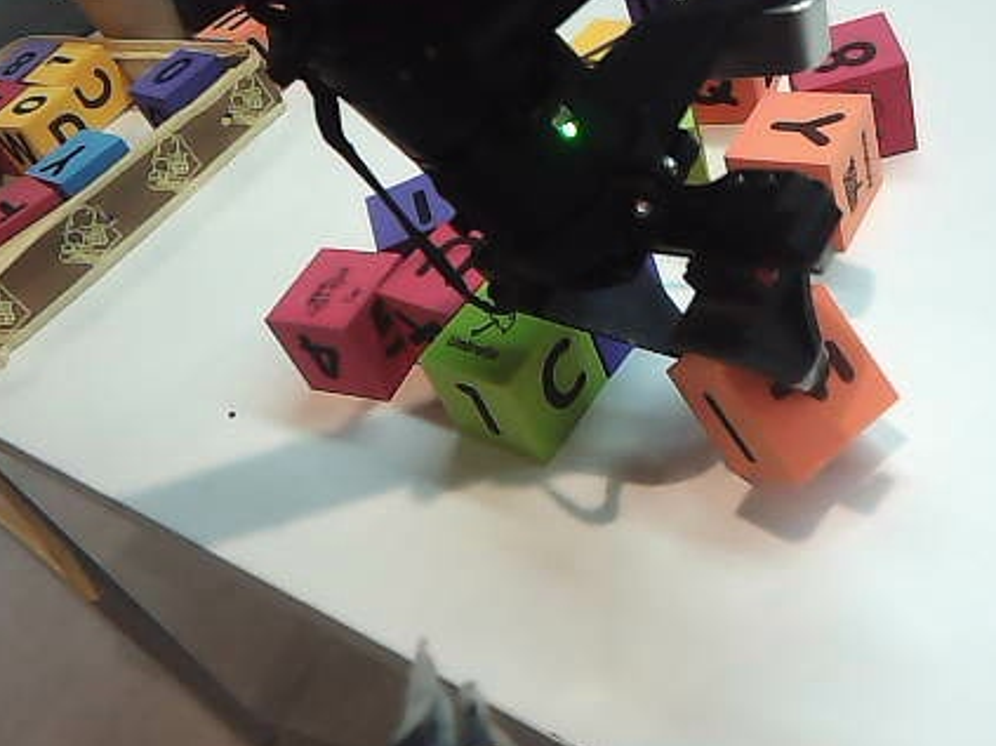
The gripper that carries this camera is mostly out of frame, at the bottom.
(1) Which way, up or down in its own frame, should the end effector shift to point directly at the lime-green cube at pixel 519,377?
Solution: down
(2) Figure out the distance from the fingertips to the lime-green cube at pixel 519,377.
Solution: 326 millimetres
